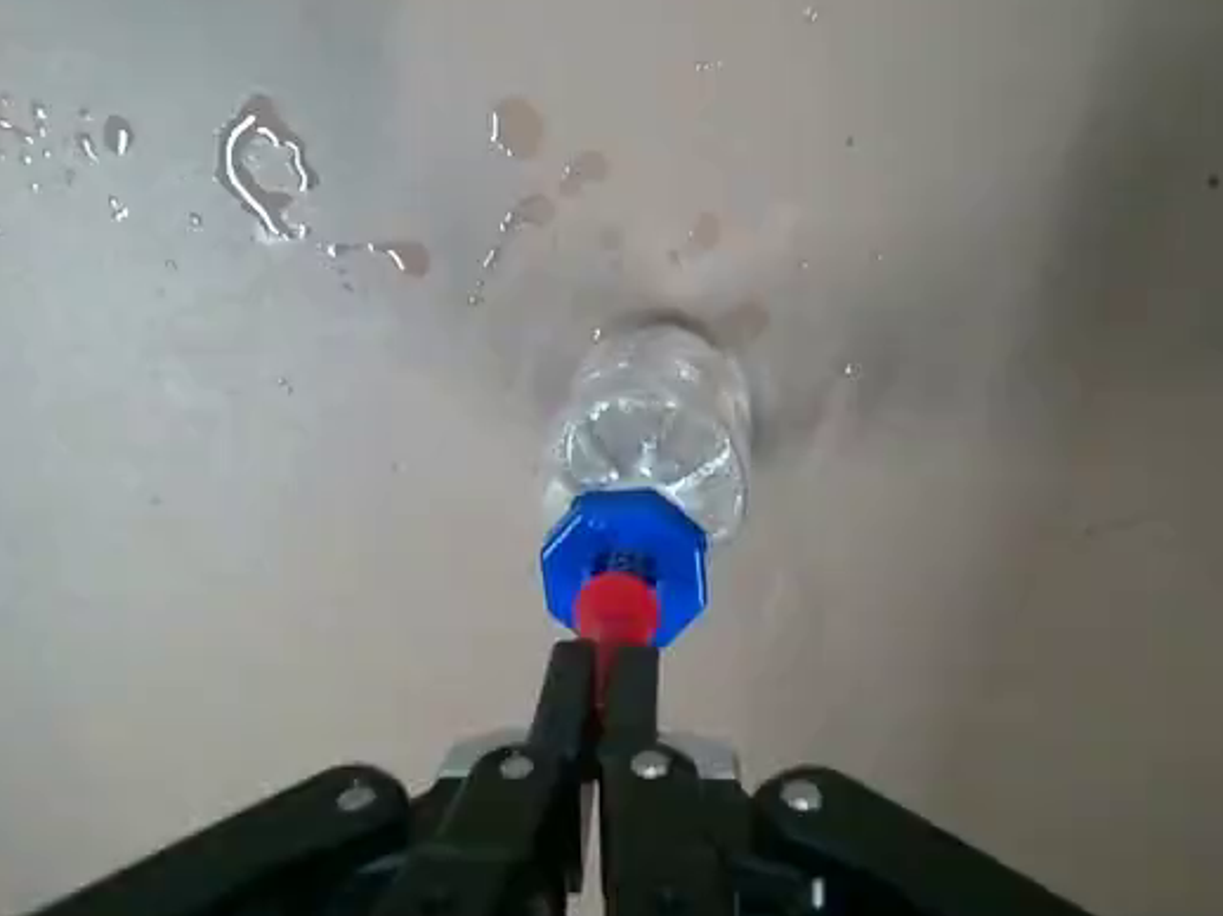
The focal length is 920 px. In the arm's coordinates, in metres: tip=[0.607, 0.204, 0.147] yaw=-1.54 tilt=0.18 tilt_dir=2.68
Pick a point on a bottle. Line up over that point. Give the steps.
Bottle: at (648, 456)
Spot straight below the gripper: (672, 415)
Error right in the picture ~ -0.001 m
Error up in the picture ~ 0.013 m, after correcting for the viewing angle (in raw pixels, the point is below the landing spot)
Picture right, in the arm's axes = (cos(yaw), sin(yaw)) = (cos(-1.54), sin(-1.54)) = (0.031, -1.000)
Picture up, in the arm's axes = (-sin(yaw), cos(yaw)) = (1.000, 0.031)
Move = error right * picture right + error up * picture up = -0.001 * (0.031, -1.000) + 0.013 * (1.000, 0.031) = (0.013, 0.001) m
Goal = tip + move = (0.607, 0.204) + (0.013, 0.001) = (0.620, 0.205) m
Distance to move = sqrt(0.013**2 + 0.001**2) = 0.013 m
Lined up before moving (within 0.02 m)? 0.013 < 0.02, so yes
